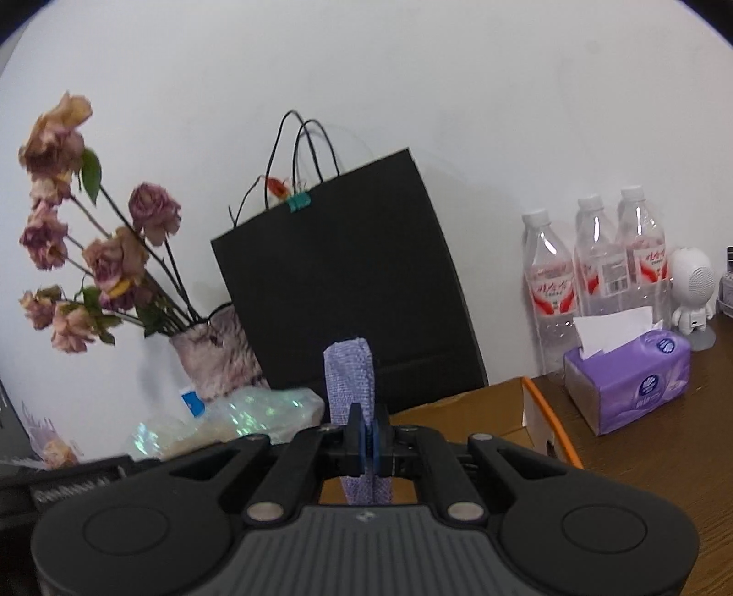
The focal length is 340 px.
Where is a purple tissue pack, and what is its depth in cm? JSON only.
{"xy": [614, 388], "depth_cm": 26.1}
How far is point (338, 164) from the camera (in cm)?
40.3
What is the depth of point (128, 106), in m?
0.416
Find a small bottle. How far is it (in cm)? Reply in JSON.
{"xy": [548, 262], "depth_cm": 34.8}
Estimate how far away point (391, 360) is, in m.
0.356
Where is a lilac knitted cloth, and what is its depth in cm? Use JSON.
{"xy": [347, 361], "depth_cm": 13.8}
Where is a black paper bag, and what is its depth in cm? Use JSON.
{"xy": [360, 262], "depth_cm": 32.6}
